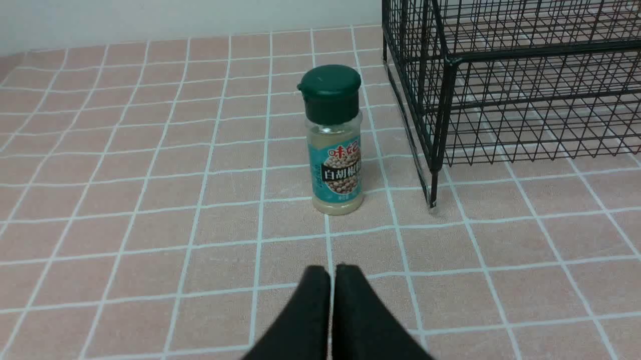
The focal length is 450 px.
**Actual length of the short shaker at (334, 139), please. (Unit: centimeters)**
~10.7 centimeters

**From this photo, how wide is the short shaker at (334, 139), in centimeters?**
~3.4 centimeters

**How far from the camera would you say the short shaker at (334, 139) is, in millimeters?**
~283 millimeters

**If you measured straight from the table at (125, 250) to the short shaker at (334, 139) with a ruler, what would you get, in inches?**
~6.4 inches

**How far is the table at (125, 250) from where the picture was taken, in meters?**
~0.311 meters

